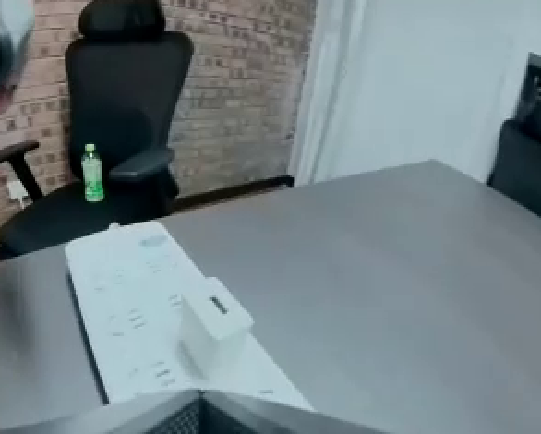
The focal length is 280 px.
1. Which is nearer in depth, the desk @ (x=440, y=309) or point (x=392, y=233)?
The desk @ (x=440, y=309).
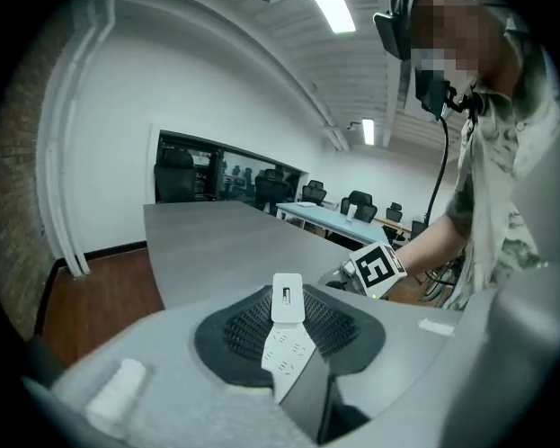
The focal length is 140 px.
2. Which is nearer in depth, point (x=185, y=156) or point (x=359, y=236)?
Point (x=359, y=236).
